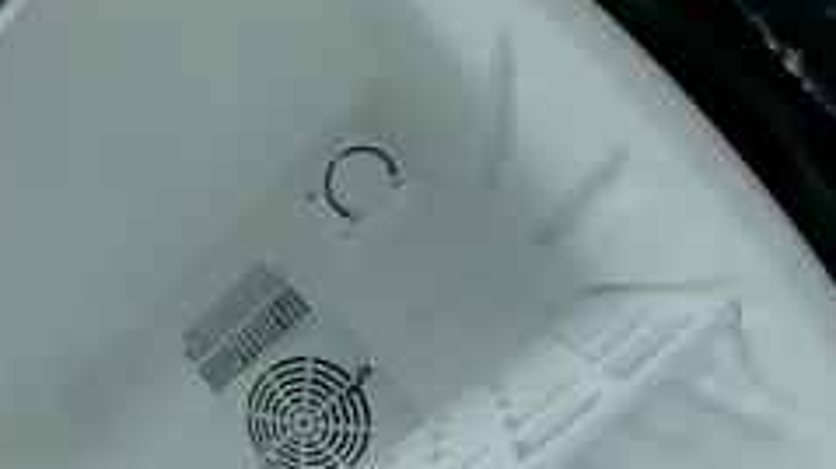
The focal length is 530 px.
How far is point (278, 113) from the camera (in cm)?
27.0
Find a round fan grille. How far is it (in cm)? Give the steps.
Location: (302, 421)
Endpoints: (246, 420), (372, 420)
Apparent size = 372 - 246 = 126 px
Actual size ≈ 8.1 cm
Depth = focal length * actual size / apparent size = 530 * 8.1 / 126 = 34.1 cm
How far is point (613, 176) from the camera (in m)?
0.138
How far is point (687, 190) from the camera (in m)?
0.110
